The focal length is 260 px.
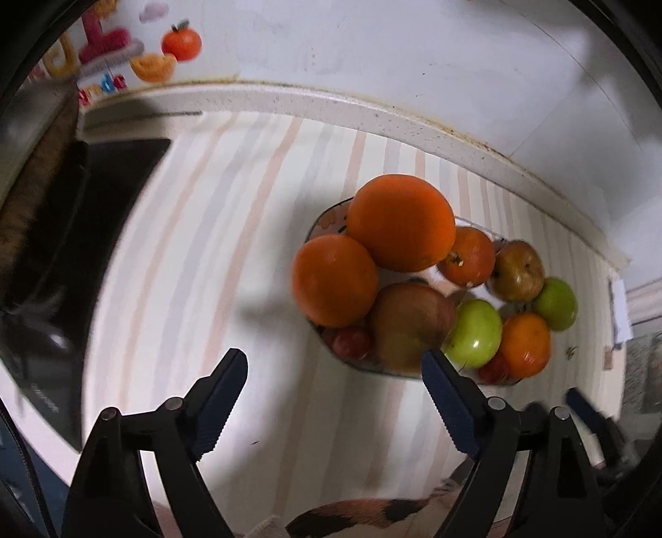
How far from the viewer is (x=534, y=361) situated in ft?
0.55

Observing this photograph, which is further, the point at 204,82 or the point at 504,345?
the point at 204,82

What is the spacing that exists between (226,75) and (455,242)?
12.80 inches

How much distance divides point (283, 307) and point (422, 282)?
12.9 centimetres

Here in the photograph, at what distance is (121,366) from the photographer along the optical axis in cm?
16.9

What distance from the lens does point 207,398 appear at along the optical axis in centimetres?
7.2

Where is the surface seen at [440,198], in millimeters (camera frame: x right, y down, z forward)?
(81, -53, 173)

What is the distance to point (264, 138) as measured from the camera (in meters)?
0.27

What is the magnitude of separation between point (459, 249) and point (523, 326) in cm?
9.8

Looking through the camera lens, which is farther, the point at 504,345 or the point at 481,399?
the point at 504,345

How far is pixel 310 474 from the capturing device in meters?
0.17

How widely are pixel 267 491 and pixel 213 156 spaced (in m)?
0.35

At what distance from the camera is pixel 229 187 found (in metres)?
0.24

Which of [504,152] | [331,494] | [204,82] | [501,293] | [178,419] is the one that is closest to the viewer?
[178,419]

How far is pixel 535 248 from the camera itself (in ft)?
0.92

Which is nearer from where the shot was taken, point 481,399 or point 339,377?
point 481,399

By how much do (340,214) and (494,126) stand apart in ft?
0.77

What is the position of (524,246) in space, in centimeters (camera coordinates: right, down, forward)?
(18.7, -2.4, 19.5)

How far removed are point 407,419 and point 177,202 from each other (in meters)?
0.31

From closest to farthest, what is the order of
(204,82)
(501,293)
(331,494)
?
1. (331,494)
2. (501,293)
3. (204,82)

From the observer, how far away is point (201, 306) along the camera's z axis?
0.660 ft

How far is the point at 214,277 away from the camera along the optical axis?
0.21 m

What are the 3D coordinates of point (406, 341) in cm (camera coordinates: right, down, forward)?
(4.8, 4.5, 15.1)
